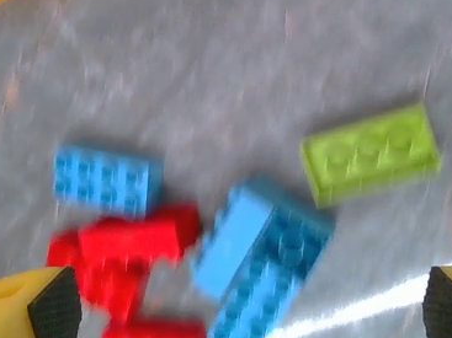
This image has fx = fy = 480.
<question>Hey, is the blue brick seen at (264, 290) within 10 in of your fingertips right now? Yes or no?</question>
<answer>yes</answer>
<question>The studs-up blue lego seen at (118, 184) on the left side of the tool? Yes or no?</question>
<answer>yes</answer>
<question>The yellow-green lego seen at (371, 154), relative to the gripper: left side or right side?</question>
<answer>right</answer>
<question>how far forward along the gripper's pointing direction is the yellow-green lego seen at (371, 154) relative to the finger tips
Answer in inches.</question>
<answer>5.5</answer>
<question>Determine the axial distance between the fingertips and the studs-up blue lego seen at (118, 184). Answer in inches.</question>
<answer>6.4</answer>
